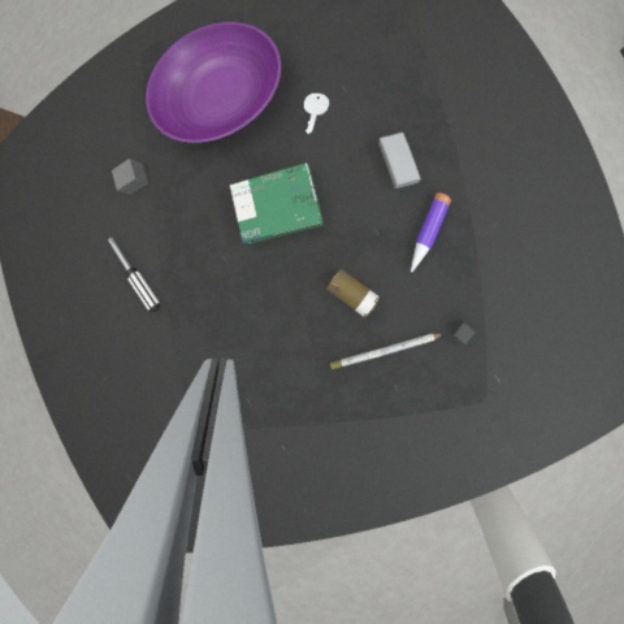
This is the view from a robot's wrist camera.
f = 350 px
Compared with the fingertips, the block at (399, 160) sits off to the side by 15 centimeters right.
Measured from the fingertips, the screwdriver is 34 centimeters away.
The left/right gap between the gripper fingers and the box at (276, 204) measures 2 centimeters right.
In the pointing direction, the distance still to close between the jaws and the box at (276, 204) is 27 centimeters.
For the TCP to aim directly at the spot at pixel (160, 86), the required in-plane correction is 12 centimeters left and 13 centimeters up.
